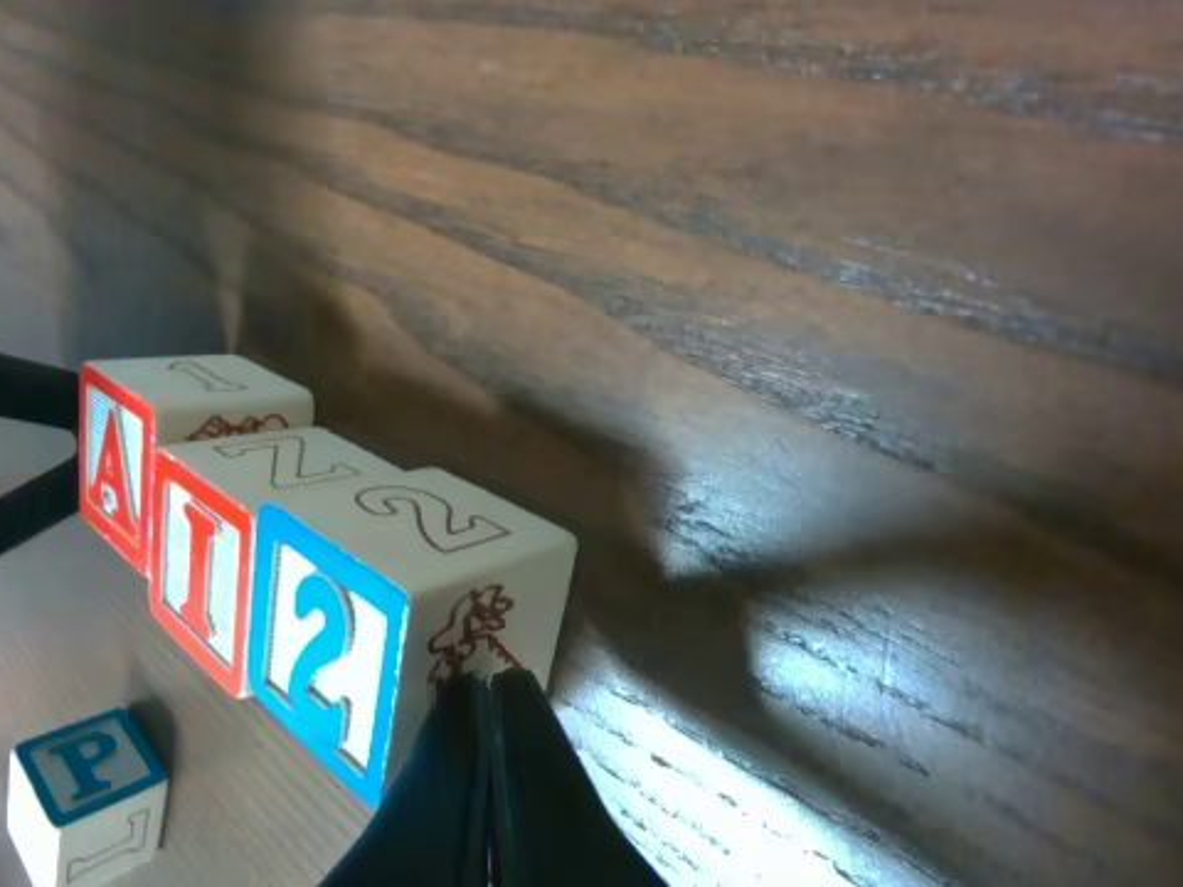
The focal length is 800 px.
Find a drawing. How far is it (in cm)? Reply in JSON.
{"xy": [476, 617], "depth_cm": 9.3}
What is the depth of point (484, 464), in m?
0.115
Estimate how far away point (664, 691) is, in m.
0.099
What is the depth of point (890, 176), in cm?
7.5
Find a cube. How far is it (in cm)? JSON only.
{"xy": [158, 402], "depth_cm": 12.5}
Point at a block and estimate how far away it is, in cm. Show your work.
Location: (87, 777)
Opposite edges: (8, 832), (166, 775)
Span in the image = √((166 - 8)² + (832 - 775)²) = 168 px
Real span ≈ 4.4 cm
Depth = focal length · real span / span in the image = 800 · 4.4 / 168 = 21.0 cm
